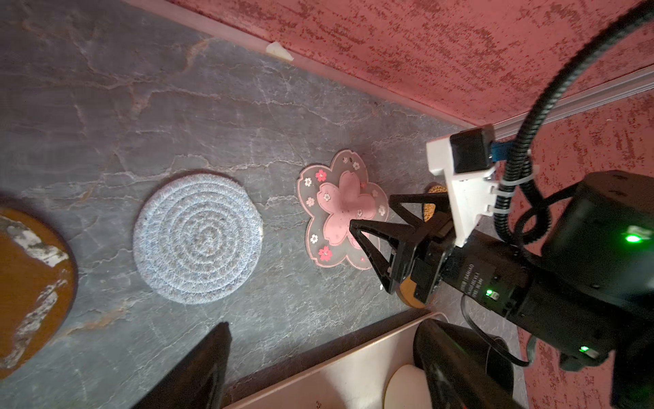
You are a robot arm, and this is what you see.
In this image, the grey woven round @ 198,229 sits on the gripper's left.
The remaining forward travel before the fingers are even with the pink flower coaster @ 337,193 is 21.4 cm.
The distance from the camera to the grey woven round @ 198,229 is 20.7 cm.
Relative to the end effector, the pink flower coaster @ 337,193 falls on the right.
